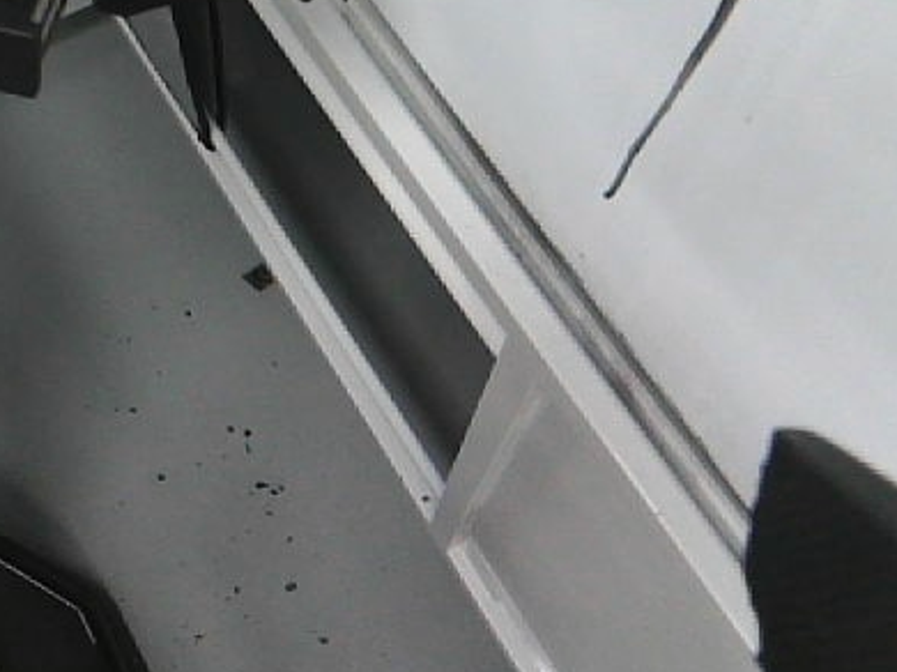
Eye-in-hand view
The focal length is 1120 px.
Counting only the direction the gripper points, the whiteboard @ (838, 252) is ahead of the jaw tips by 9.9 centimetres.
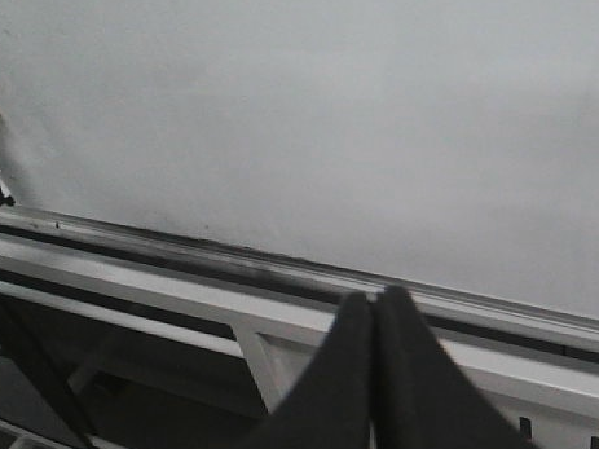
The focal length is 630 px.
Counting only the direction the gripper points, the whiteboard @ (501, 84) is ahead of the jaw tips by 13.1 centimetres.
